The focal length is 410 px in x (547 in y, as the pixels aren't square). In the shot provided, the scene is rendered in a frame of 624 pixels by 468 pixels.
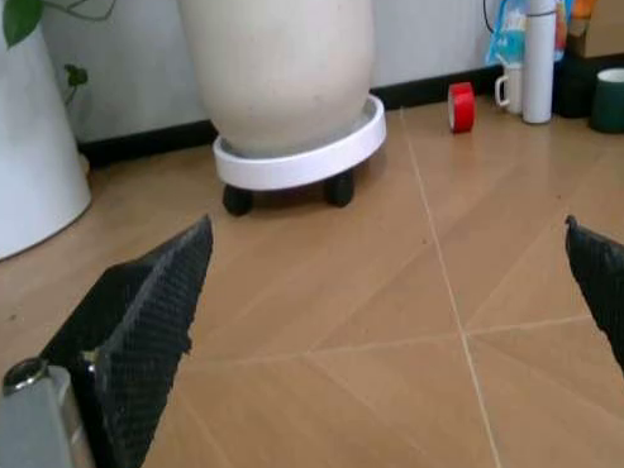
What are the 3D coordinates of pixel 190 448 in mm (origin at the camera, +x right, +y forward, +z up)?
(-138, 481, -184)

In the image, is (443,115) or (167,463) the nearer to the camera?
(167,463)

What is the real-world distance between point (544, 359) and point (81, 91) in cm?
141.7

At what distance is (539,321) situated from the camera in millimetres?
502

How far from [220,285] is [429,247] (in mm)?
361

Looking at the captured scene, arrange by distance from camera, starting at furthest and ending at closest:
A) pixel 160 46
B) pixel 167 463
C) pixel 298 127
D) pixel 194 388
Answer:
1. pixel 160 46
2. pixel 298 127
3. pixel 194 388
4. pixel 167 463

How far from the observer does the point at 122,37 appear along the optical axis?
129.1cm

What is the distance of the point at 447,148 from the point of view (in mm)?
963

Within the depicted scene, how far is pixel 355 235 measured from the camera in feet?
2.463

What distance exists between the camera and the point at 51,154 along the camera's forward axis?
3.344 feet

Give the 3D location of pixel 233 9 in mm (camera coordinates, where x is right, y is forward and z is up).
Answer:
(-133, 708, 289)

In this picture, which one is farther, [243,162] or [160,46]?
[160,46]

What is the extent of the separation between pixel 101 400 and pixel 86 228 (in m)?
1.087

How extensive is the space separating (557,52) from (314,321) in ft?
2.611

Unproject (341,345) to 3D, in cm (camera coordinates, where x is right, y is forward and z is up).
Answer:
(4.0, 55.0, -11.3)

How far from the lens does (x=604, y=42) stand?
0.868 m

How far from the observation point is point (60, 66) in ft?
4.350

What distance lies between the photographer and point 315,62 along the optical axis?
735 mm

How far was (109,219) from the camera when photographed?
3.428 feet

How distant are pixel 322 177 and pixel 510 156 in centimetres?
42.3

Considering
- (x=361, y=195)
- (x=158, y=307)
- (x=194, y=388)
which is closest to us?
(x=158, y=307)

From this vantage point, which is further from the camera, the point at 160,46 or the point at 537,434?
the point at 160,46

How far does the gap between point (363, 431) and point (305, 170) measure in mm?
433
